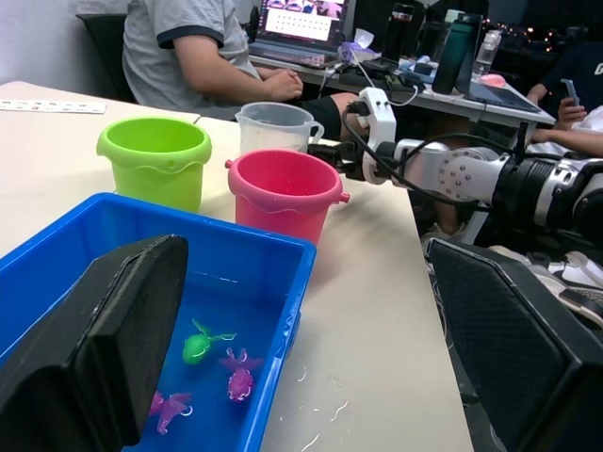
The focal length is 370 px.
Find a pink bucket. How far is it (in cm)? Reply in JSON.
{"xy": [270, 178], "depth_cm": 41.4}
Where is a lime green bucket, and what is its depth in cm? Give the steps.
Position in the image: (157, 155)
Edge pixels: (97, 146), (201, 169)
Size in the image = sqrt((201 - 97)**2 + (169 - 146)**2) = 107 px
Real size ~ 10.4 cm
Distance = focal length * real size / size in the image = 370 * 10.4 / 107 = 36.0 cm
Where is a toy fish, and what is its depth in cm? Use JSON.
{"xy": [241, 380], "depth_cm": 25.6}
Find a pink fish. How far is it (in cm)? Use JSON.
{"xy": [168, 409], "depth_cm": 23.8}
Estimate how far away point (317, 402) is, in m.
0.280
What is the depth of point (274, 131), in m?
0.483
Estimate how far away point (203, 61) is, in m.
0.878
